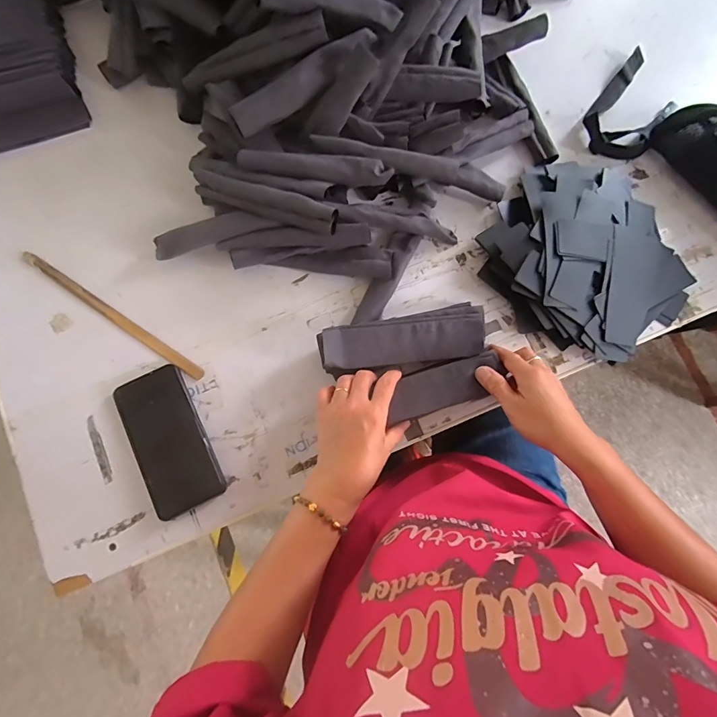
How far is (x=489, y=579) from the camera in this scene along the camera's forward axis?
0.252 metres

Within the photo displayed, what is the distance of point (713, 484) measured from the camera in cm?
118.8

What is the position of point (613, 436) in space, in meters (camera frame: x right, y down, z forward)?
(0.822, 0.251, 1.244)

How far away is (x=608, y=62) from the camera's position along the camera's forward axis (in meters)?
0.585

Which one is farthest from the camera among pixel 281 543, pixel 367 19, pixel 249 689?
pixel 367 19

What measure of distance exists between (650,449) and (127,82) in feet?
5.086

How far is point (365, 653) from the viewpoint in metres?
0.222

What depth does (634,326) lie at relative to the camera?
1.618 ft

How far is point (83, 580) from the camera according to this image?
1.502 ft

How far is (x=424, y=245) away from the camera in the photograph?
0.532 meters

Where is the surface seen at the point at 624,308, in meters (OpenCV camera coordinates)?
(0.336, -0.063, 0.490)

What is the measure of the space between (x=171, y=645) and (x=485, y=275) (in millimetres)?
1313

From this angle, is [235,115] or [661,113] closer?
[235,115]

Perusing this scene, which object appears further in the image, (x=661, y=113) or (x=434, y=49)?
(x=661, y=113)

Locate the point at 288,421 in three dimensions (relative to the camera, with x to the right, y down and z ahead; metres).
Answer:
(-0.083, 0.077, 0.486)

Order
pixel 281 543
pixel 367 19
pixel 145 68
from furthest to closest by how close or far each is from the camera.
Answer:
1. pixel 145 68
2. pixel 367 19
3. pixel 281 543

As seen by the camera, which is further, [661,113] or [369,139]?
[661,113]

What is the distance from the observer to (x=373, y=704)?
0.195 metres

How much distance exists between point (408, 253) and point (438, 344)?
4.93 inches

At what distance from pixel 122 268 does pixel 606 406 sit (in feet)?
4.442

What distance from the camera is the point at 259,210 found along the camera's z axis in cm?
47.5

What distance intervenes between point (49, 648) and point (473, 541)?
1.358 m

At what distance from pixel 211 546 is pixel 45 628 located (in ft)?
1.467
